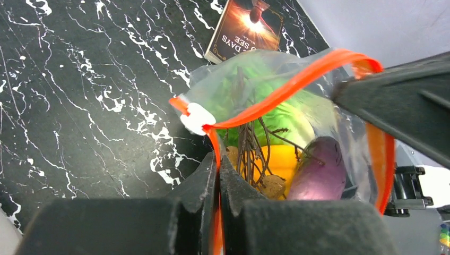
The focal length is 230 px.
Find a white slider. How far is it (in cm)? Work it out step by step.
Position in the image: (435, 180)
Endpoints: (433, 167), (433, 207)
Span in pixels = 207 - 167 = 40 px
True span ~ 6.1 cm
Depth = focal length * true span / span in pixels = 230 * 6.1 / 40 = 35.1 cm
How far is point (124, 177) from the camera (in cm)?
34.1
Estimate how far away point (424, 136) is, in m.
0.111
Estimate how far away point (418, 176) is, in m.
0.354
